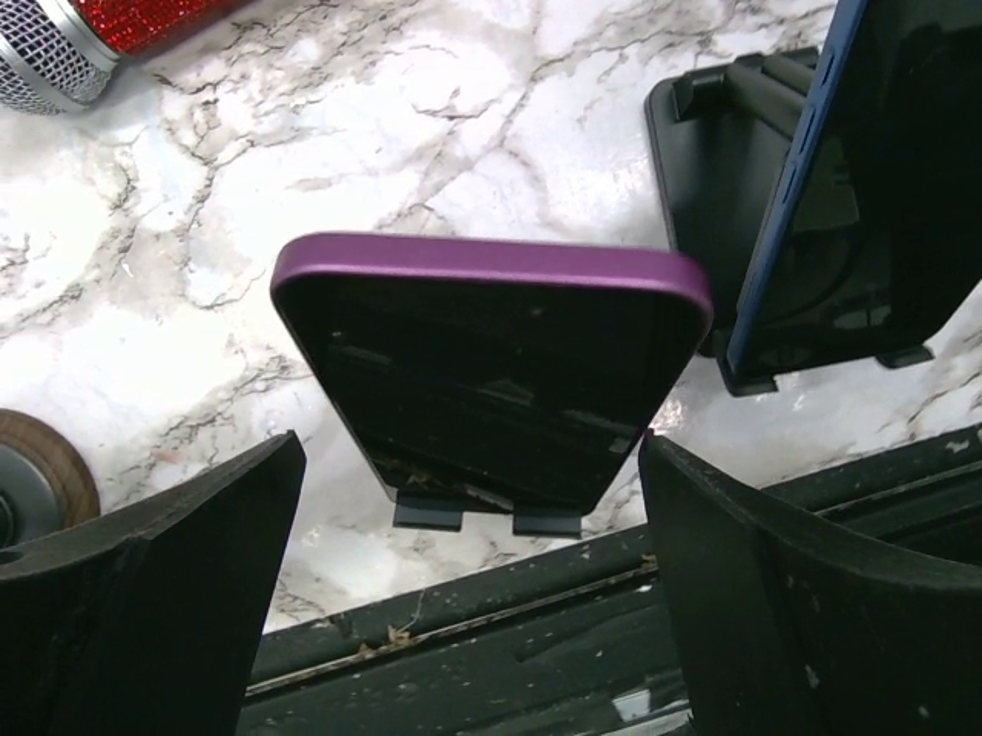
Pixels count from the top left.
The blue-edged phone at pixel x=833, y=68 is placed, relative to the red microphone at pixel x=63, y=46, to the right in this shot.
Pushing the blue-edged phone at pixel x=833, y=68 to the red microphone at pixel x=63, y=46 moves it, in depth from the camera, farther
